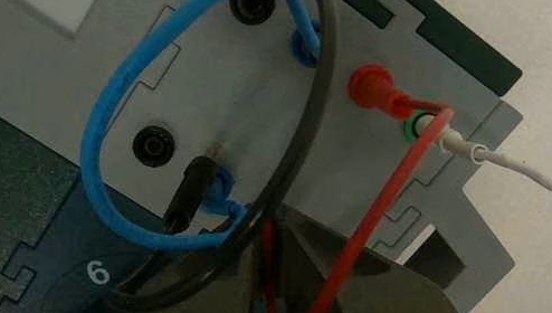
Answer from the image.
By my estimate, the light grey socket panel at pixel x=210, y=94 is 146 mm from the camera.
The estimated distance from pixel x=7, y=227 to the light grey socket panel at pixel x=210, y=94 is 86 mm.
The picture puts pixel x=76, y=267 at a depth of 164 mm.
Looking at pixel x=445, y=209 and pixel x=29, y=54, the one further back is pixel x=445, y=209.
In camera coordinates, pixel x=384, y=60 has a depth of 146 mm.
The camera is separated from pixel x=7, y=227 by 158 mm.
